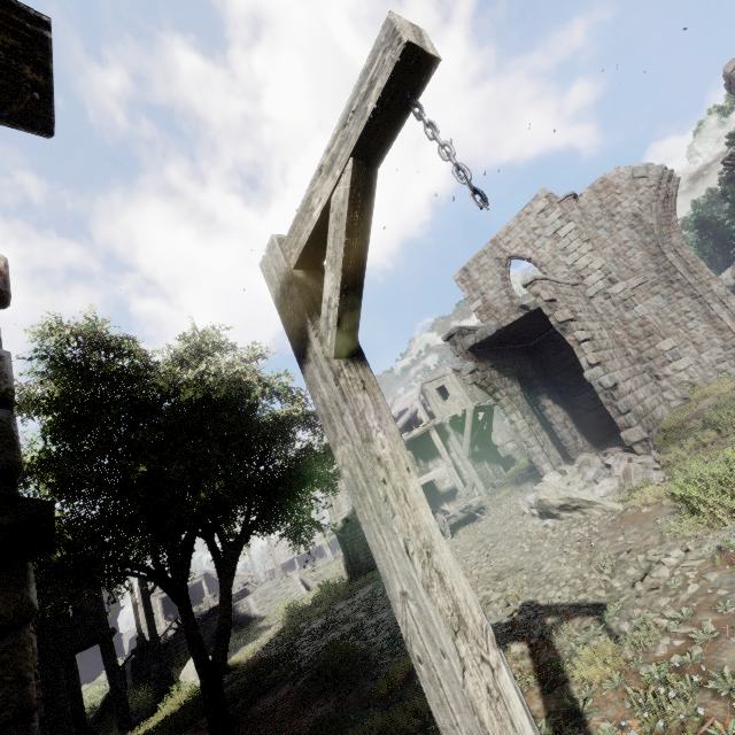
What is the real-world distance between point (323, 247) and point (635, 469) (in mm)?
10478

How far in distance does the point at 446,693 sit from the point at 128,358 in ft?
35.9

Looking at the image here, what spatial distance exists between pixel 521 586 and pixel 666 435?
7177 millimetres

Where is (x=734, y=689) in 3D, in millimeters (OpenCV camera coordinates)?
(3307, 2904, 3312)

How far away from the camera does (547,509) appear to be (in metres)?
9.71

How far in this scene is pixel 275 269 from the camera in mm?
2326

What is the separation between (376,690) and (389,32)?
29.1ft

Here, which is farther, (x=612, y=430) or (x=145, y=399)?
(x=612, y=430)

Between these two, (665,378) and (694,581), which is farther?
(665,378)

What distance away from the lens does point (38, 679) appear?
92.2 inches

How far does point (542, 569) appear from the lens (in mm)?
7637

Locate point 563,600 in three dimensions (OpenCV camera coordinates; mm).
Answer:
(3318, 3940, 6227)

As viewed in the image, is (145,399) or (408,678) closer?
(408,678)

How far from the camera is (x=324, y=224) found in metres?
2.01

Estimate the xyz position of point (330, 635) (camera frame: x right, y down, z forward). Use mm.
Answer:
(-1203, 8642, 11844)

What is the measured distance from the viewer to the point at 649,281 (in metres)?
14.7

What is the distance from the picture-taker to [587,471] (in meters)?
10.3

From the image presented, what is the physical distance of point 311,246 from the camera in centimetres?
212

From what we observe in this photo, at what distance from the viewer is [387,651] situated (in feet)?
26.7

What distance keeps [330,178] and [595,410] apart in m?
17.7

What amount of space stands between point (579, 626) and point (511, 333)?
11.0 m

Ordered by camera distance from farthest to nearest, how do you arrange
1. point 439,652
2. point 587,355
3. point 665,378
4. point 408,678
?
point 665,378 → point 587,355 → point 408,678 → point 439,652

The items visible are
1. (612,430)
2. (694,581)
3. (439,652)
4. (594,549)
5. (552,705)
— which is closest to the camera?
(439,652)
